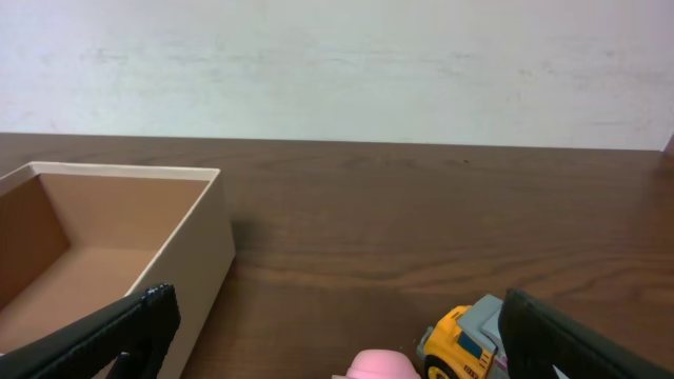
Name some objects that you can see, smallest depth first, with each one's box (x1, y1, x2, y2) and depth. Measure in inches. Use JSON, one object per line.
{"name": "yellow toy truck", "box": [417, 295, 509, 379], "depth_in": 8.3}
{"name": "beige open box", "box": [0, 162, 235, 378], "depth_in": 14.2}

